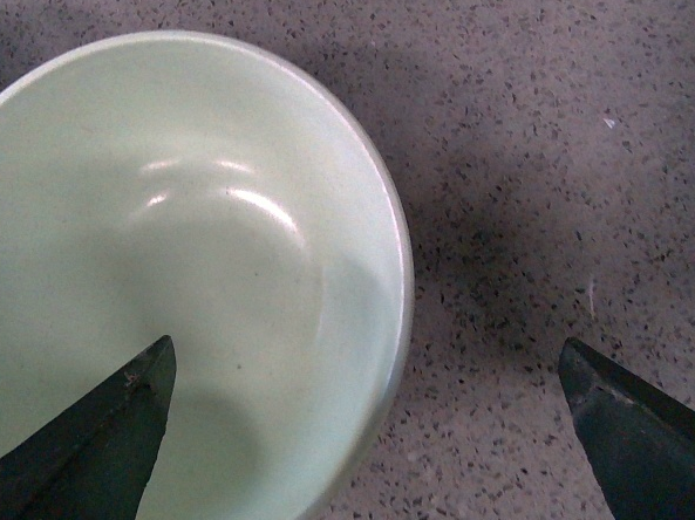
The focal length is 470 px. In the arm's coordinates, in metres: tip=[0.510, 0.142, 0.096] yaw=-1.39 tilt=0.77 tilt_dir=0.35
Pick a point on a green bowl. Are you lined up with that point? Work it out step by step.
Green bowl: pixel (164, 183)
Going straight down, the gripper lands at: (358, 349)
Error right in the image ≈ -0.070 m
Error up in the image ≈ 0.057 m
Image right, in the arm's axes = (cos(yaw), sin(yaw)) = (cos(-1.39), sin(-1.39)) = (0.180, -0.984)
Image up, in the arm's axes = (-sin(yaw), cos(yaw)) = (0.984, 0.180)
Move = error right · image right + error up · image up = -0.070 · (0.180, -0.984) + 0.057 · (0.984, 0.180) = (0.043, 0.079) m
New position = tip + move = (0.510, 0.142) + (0.043, 0.079) = (0.553, 0.221) m
Distance to move = √(0.043² + 0.079²) = 0.090 m
Lined up (within 0.02 m)? 0.090 ≥ 0.02, so no
